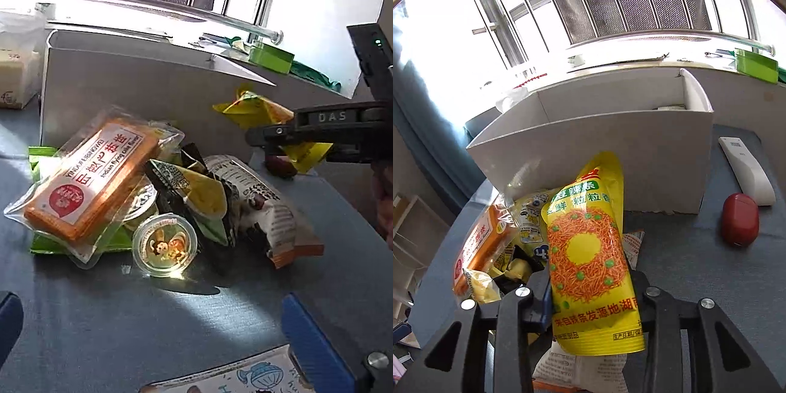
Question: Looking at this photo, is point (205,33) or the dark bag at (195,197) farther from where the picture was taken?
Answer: point (205,33)

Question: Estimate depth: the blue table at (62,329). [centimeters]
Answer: 15.9

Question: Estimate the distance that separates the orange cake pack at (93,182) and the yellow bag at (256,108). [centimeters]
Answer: 16.4

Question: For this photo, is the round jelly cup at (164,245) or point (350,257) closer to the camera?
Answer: round jelly cup at (164,245)

